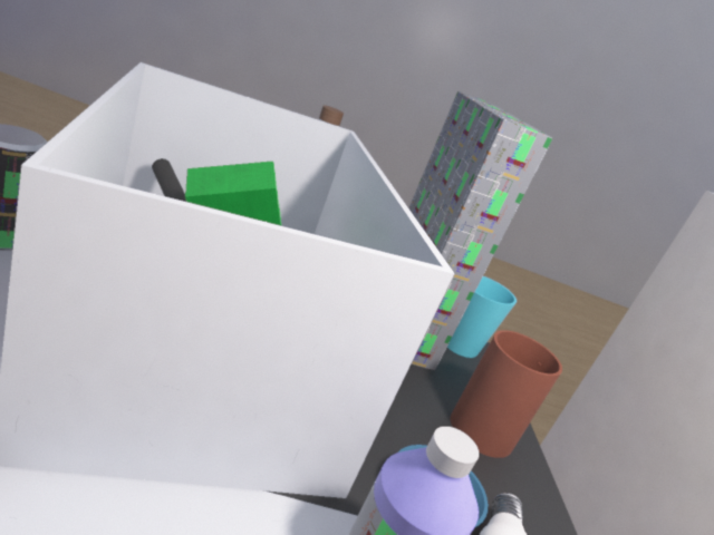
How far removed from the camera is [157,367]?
0.355 m

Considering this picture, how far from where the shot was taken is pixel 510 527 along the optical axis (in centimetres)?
42.5

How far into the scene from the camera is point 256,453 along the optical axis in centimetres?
40.7

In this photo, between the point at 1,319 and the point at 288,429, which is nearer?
the point at 288,429

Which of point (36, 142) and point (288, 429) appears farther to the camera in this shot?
point (36, 142)

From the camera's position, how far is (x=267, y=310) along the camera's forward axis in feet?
1.149

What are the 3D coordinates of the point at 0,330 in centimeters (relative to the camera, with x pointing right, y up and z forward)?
(-31.8, -5.6, 48.2)

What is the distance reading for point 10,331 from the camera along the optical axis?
324mm

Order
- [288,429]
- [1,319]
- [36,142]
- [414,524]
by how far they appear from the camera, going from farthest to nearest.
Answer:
[36,142] → [1,319] → [288,429] → [414,524]

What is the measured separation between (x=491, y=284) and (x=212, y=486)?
0.478 metres

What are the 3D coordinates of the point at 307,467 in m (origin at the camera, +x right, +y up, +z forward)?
(-0.039, -0.157, 0.425)

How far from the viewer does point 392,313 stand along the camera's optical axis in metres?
0.370

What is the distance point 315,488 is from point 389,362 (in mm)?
133

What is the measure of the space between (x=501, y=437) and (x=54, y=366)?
16.40 inches

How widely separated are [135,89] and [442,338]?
44.6 cm

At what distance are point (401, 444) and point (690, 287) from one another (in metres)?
0.579

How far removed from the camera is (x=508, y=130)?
0.551m

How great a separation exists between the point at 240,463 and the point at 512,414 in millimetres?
278

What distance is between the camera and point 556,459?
1.026m

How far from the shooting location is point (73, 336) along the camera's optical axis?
33.3 cm

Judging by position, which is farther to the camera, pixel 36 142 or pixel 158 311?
pixel 36 142

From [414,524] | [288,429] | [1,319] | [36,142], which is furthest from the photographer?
[36,142]

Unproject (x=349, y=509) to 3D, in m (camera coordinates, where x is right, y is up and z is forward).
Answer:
(-0.006, -0.198, 0.441)
